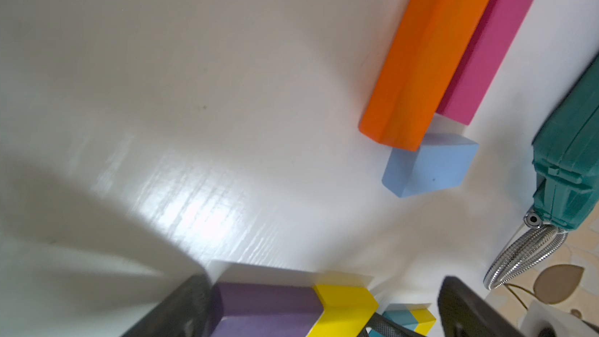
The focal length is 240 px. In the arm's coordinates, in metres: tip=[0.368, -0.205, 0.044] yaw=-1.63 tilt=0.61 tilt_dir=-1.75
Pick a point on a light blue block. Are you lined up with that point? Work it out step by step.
Light blue block: pixel (431, 168)
Spot straight below the gripper: (292, 241)
Gap right in the picture ~ 0.075 m
Gap up in the picture ~ 0.019 m
Picture right, in the arm's axes = (cos(yaw), sin(yaw)) = (cos(-1.63), sin(-1.63)) = (-0.059, -0.998)
Picture up, in the arm's axes = (-sin(yaw), cos(yaw)) = (0.998, -0.059)
Move = gap right * picture right + gap up * picture up = 0.075 * (-0.059, -0.998) + 0.019 * (0.998, -0.059) = (0.015, -0.076) m
Target = tip + move = (0.368, -0.205) + (0.015, -0.076) = (0.383, -0.281) m
Length of the move = sqrt(0.015**2 + (-0.076)**2) = 0.077 m
Lined up (within 0.02 m)? 0.077 >= 0.02, so no
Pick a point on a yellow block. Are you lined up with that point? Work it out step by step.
Yellow block: pixel (350, 303)
Spot straight below the gripper: (292, 241)
Gap right in the picture ~ 0.029 m
Gap up in the picture ~ -0.060 m
Picture right, in the arm's axes = (cos(yaw), sin(yaw)) = (cos(-1.63), sin(-1.63)) = (-0.059, -0.998)
Picture up, in the arm's axes = (-sin(yaw), cos(yaw)) = (0.998, -0.059)
Move = gap right * picture right + gap up * picture up = 0.029 * (-0.059, -0.998) + (-0.060) * (0.998, -0.059) = (-0.062, -0.025) m
Target = tip + move = (0.368, -0.205) + (-0.062, -0.025) = (0.306, -0.230) m
Length of the move = sqrt((-0.062)**2 + (-0.025)**2) = 0.067 m
Lined up (within 0.02 m)? 0.067 >= 0.02, so no
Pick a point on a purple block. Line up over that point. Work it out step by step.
Purple block: pixel (263, 319)
Spot straight below the gripper: (292, 241)
Gap right in the picture ~ -0.023 m
Gap up in the picture ~ -0.016 m
Picture right, in the arm's axes = (cos(yaw), sin(yaw)) = (cos(-1.63), sin(-1.63)) = (-0.059, -0.998)
Picture up, in the arm's axes = (-sin(yaw), cos(yaw)) = (0.998, -0.059)
Move = gap right * picture right + gap up * picture up = -0.023 * (-0.059, -0.998) + (-0.016) * (0.998, -0.059) = (-0.015, 0.024) m
Target = tip + move = (0.368, -0.205) + (-0.015, 0.024) = (0.353, -0.181) m
Length of the move = sqrt((-0.015)**2 + 0.024**2) = 0.028 m
Lined up before the move (within 0.02 m)? 0.028 >= 0.02, so no
